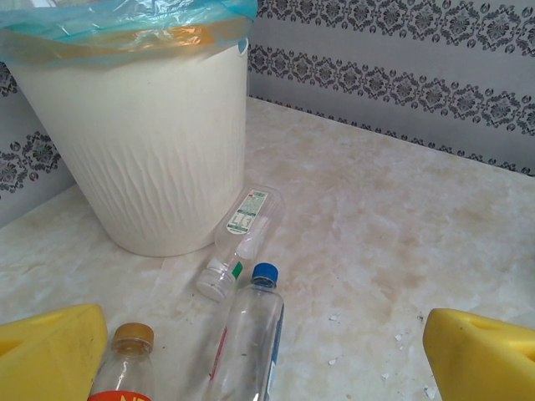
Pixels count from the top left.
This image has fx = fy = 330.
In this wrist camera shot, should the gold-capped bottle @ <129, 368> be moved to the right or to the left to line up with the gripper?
right
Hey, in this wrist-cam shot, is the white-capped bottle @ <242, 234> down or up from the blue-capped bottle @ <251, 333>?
up
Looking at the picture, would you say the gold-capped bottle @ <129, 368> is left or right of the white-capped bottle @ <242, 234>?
left
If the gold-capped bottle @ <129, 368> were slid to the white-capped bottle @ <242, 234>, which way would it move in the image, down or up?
up
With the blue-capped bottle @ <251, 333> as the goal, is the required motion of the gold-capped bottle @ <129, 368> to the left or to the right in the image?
right
